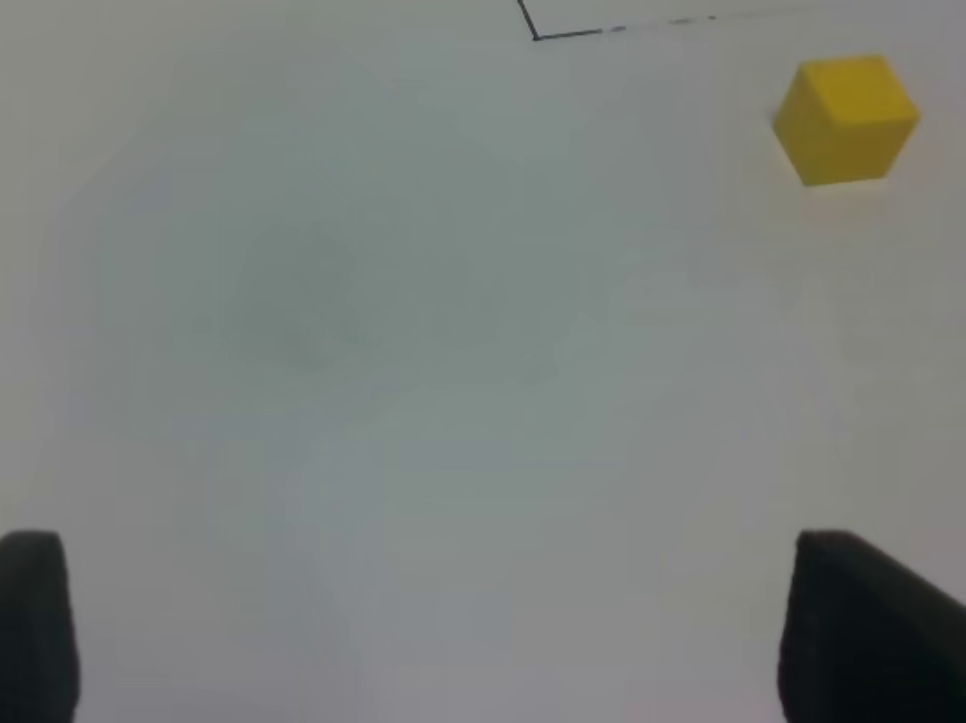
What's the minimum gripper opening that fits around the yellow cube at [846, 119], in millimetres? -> 61 mm.
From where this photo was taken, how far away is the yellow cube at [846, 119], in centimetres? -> 45.9 cm.
